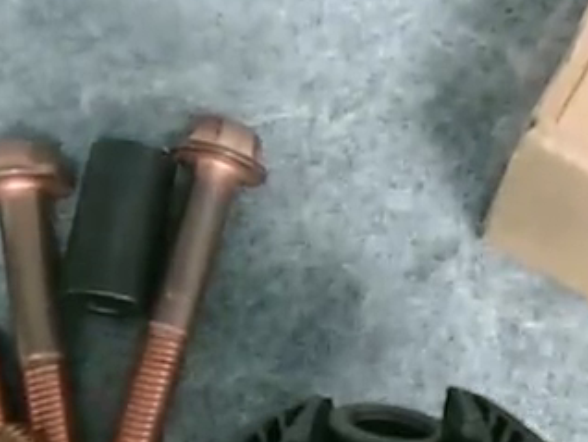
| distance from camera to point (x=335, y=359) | 0.17 m |
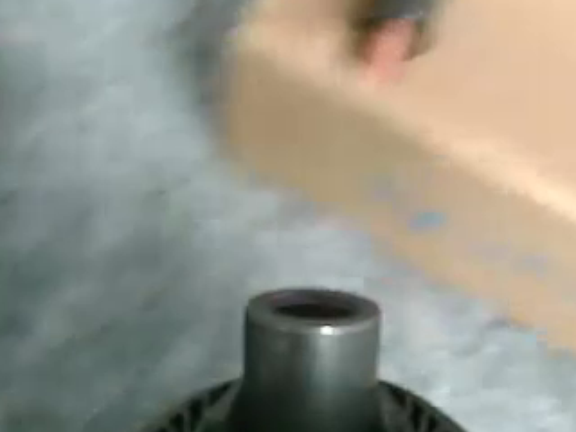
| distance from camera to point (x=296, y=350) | 0.11 m |
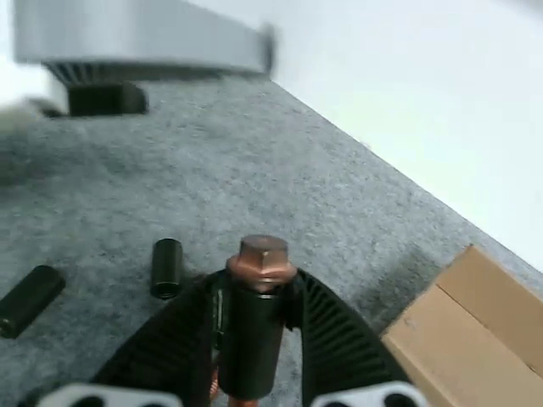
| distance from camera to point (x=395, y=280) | 0.31 m |
